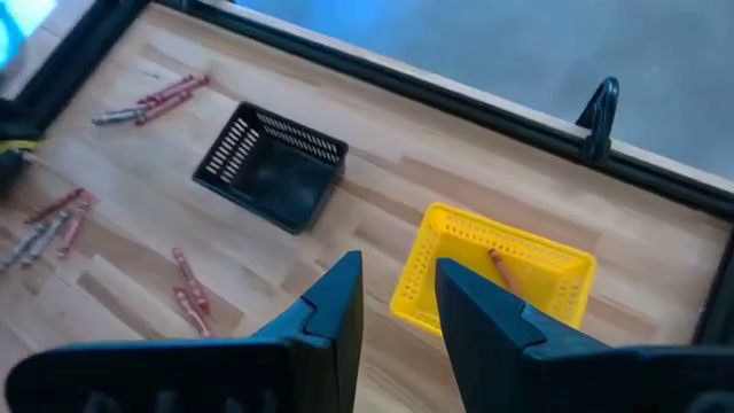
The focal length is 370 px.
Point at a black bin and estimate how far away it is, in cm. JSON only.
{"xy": [271, 165], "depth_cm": 46.8}
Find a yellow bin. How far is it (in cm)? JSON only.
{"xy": [552, 269], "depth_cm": 36.6}
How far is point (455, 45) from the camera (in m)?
1.487
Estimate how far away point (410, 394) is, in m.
0.364
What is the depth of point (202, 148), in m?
0.501
